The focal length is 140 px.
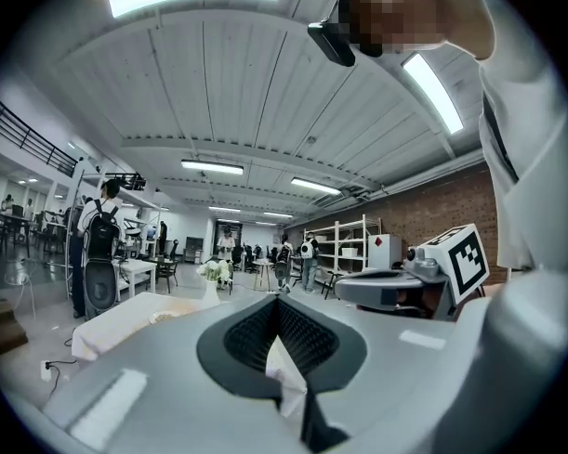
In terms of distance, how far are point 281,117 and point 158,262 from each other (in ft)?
11.952

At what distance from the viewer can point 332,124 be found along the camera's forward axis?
1726 millimetres

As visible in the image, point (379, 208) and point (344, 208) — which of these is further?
point (344, 208)

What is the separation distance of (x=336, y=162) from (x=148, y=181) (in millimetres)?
4725

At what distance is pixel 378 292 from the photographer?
0.419 ft

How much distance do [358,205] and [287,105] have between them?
348.7 centimetres

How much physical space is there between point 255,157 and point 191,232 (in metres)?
4.058

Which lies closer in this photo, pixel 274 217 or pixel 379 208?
pixel 379 208

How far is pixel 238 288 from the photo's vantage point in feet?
11.522

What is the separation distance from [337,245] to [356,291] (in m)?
4.033

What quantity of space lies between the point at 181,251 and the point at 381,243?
6194 mm

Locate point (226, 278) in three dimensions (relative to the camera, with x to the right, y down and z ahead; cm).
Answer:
(-29.2, 26.9, 65.6)

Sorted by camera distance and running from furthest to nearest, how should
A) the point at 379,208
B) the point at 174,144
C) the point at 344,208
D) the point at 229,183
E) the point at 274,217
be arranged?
the point at 274,217
the point at 344,208
the point at 229,183
the point at 379,208
the point at 174,144

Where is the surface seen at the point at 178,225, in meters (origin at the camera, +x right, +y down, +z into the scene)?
(-4.012, -0.064, 4.545)

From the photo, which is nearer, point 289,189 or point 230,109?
point 230,109

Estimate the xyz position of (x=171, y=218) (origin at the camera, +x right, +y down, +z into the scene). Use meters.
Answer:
(-4.301, -0.316, 4.429)

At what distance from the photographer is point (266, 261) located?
3.992 metres

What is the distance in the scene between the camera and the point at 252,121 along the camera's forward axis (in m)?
1.712

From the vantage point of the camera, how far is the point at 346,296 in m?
0.147

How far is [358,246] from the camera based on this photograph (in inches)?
140.17

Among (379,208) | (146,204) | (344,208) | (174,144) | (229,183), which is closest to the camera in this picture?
(174,144)

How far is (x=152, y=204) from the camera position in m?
2.443

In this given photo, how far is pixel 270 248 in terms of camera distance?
5.299 metres
